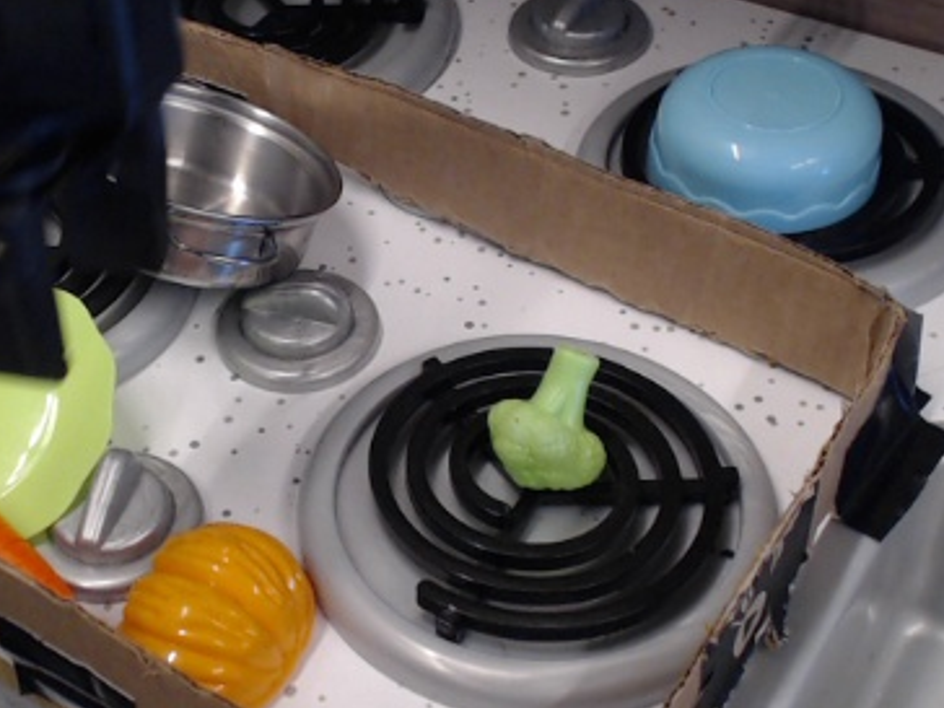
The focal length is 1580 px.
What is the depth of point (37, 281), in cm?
35.1
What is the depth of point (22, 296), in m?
0.349
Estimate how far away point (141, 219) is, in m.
0.413
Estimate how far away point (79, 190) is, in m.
0.414
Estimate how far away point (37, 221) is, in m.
0.348
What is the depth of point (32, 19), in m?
0.339
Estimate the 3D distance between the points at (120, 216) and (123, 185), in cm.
1.0
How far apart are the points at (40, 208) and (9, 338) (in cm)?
3.7
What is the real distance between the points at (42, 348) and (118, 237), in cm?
6.6
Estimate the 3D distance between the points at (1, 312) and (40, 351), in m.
0.014
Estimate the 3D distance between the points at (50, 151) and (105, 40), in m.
0.041
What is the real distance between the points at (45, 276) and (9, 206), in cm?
2.1
